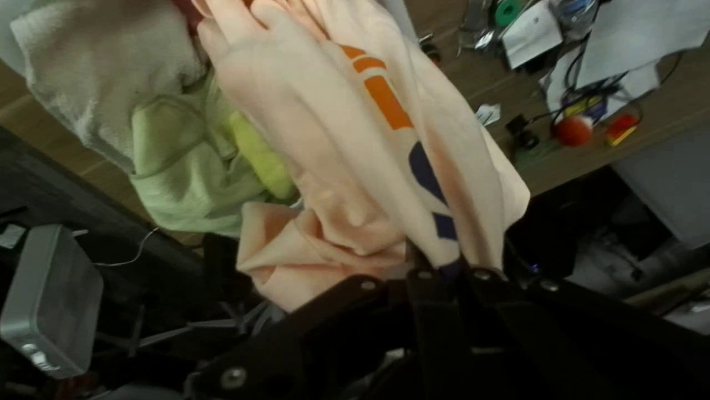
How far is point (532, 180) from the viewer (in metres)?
1.164

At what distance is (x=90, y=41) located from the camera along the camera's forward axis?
31.9cm

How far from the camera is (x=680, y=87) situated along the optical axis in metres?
1.020

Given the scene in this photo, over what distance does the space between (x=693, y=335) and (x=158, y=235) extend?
2193mm

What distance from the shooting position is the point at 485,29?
2.476ft

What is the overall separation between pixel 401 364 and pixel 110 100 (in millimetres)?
349

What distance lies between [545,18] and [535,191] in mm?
581

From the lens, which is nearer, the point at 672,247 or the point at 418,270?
the point at 418,270

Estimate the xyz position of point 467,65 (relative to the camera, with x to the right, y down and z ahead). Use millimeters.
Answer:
(223, -275, 820)

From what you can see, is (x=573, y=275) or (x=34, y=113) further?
(x=573, y=275)

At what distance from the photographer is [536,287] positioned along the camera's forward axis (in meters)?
0.121

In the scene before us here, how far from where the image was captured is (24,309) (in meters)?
1.501

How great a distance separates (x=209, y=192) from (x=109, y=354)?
2617 millimetres

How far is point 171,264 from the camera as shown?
2.196 meters

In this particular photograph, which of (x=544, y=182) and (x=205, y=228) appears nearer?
(x=205, y=228)

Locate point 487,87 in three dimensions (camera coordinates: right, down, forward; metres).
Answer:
(0.281, -0.247, 0.877)

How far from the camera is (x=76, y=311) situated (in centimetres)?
182.0
